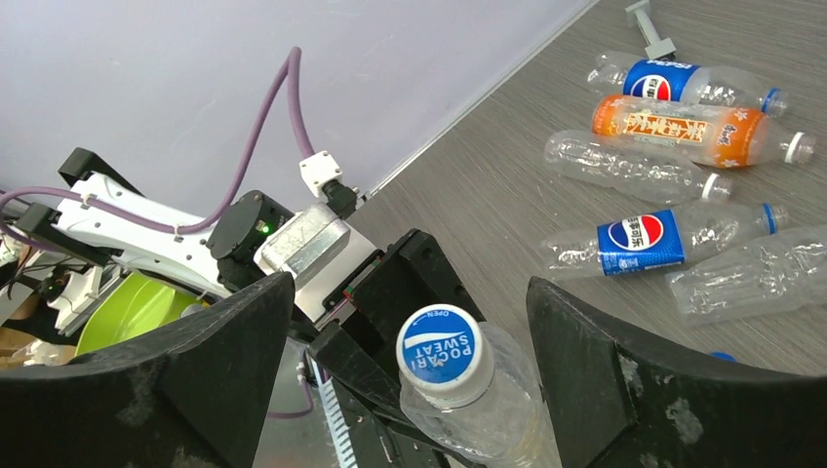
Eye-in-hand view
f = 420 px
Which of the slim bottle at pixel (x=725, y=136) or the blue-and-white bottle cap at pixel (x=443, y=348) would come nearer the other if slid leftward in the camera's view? The slim bottle.
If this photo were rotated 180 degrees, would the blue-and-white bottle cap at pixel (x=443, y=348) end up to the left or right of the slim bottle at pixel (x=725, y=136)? Right.
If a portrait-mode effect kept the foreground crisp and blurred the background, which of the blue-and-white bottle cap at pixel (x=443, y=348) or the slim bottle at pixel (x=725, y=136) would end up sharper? The blue-and-white bottle cap.
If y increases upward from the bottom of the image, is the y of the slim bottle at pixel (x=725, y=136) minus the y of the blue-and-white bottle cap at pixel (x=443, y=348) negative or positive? Positive.
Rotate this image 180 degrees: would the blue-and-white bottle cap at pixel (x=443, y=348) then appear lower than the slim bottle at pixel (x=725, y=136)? No.
